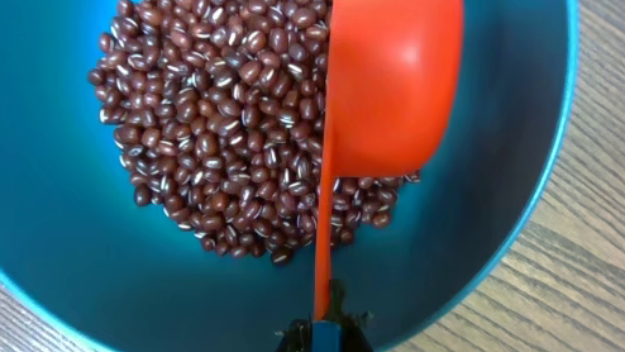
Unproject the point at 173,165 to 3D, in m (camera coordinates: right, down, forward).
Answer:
(-0.051, -0.004, 0.154)

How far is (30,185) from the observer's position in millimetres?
130

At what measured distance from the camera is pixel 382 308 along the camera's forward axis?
0.12m

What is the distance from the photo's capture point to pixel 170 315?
127 mm

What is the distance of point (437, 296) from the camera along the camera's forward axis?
10.4 centimetres

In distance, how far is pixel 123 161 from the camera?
0.522 ft

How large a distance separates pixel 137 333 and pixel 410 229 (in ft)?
0.30

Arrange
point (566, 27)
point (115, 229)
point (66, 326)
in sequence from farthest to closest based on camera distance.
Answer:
point (115, 229)
point (66, 326)
point (566, 27)

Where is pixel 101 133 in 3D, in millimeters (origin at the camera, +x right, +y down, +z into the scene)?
(-78, -16, 157)

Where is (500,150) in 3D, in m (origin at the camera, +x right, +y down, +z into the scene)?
(0.054, -0.007, 0.115)

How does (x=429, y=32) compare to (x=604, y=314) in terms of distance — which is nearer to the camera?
(x=429, y=32)

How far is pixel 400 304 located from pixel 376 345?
15 millimetres

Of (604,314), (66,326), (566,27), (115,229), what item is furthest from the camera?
(604,314)

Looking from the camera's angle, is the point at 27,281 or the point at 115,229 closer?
the point at 27,281

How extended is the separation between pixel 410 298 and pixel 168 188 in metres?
0.10

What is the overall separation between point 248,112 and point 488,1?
0.09m

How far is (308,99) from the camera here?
147 mm

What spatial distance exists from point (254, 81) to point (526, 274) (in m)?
0.16

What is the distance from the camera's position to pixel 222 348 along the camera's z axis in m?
0.12

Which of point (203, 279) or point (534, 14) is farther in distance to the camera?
point (203, 279)

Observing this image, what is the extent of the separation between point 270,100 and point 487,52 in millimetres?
74

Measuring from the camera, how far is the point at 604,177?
19.1 cm

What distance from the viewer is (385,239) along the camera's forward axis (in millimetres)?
148
